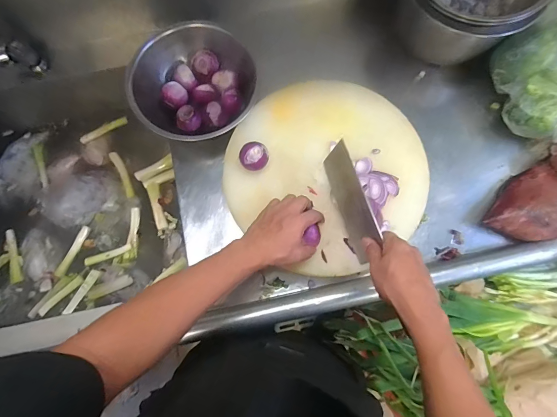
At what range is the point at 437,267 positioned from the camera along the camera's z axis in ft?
2.008

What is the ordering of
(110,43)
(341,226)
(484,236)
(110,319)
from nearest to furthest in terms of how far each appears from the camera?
(110,319) → (341,226) → (484,236) → (110,43)

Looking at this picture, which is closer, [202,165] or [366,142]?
[366,142]

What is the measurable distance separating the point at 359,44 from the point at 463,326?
703mm

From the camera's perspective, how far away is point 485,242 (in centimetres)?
63.5

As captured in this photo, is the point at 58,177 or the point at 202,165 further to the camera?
the point at 58,177

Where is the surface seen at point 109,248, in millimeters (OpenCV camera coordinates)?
(-401, 94, 783)

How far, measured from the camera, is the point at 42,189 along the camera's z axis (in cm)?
81.0

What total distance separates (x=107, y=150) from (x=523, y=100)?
93.5 centimetres

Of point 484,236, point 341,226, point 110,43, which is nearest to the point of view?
point 341,226

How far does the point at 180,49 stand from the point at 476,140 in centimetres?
64.5

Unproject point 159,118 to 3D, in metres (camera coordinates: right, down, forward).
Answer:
(-0.249, -0.188, 0.691)

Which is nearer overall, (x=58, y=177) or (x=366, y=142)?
(x=366, y=142)

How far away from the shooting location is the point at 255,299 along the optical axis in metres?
0.616

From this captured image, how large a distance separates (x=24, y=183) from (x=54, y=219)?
0.446 feet

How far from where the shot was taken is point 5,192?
2.708 feet

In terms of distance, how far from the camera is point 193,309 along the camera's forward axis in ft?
1.329

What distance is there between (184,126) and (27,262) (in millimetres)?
505

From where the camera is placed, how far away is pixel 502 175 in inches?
26.15

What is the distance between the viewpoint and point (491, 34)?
611mm

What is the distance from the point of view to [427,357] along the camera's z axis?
14.32 inches

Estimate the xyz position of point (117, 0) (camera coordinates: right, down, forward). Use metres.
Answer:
(-0.321, -0.413, 0.656)

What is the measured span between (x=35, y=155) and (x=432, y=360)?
3.144 feet
